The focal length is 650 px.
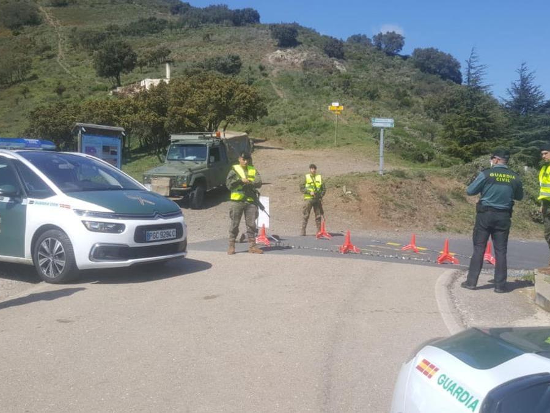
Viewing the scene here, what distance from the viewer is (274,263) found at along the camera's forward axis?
1090cm

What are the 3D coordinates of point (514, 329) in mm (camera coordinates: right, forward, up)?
(1231, 3374, -630)

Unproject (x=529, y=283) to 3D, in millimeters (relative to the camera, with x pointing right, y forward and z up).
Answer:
(3728, 9637, -1128)

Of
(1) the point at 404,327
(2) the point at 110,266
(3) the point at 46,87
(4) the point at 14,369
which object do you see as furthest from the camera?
(3) the point at 46,87

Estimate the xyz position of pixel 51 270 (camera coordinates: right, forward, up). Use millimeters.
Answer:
(-3051, 8806, -866)

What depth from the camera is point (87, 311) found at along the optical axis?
736cm

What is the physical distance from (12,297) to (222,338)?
342 cm

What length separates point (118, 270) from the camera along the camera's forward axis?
9907 mm

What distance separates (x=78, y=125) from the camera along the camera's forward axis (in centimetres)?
1718

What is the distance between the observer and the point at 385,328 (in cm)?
682

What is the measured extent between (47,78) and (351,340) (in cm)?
6224

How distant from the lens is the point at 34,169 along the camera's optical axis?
9273mm

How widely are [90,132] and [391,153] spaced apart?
59.3 feet

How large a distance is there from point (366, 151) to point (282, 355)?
2782 cm

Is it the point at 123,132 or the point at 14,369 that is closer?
the point at 14,369

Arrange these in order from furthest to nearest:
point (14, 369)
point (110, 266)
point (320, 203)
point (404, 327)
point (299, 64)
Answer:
point (299, 64), point (320, 203), point (110, 266), point (404, 327), point (14, 369)

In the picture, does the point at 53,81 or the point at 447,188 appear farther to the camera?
the point at 53,81

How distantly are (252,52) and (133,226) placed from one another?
2747 inches

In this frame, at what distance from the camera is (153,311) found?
739 cm

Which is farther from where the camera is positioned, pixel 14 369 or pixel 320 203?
pixel 320 203

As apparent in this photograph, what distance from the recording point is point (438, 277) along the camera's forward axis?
10195 millimetres

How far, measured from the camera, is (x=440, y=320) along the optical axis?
7213mm

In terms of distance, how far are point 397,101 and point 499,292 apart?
55.1 meters
